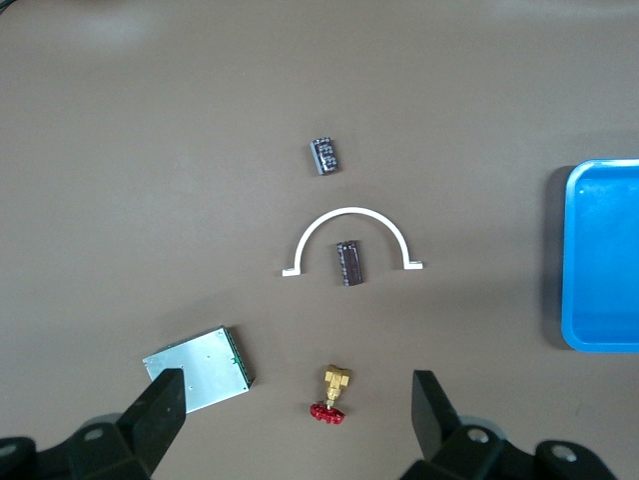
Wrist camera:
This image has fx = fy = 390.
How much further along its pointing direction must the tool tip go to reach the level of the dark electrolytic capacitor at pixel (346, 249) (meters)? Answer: approximately 0.380 meters
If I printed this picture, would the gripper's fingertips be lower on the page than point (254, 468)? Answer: no
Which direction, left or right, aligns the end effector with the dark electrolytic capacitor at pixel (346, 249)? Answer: right
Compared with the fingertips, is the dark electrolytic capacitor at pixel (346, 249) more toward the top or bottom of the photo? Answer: top
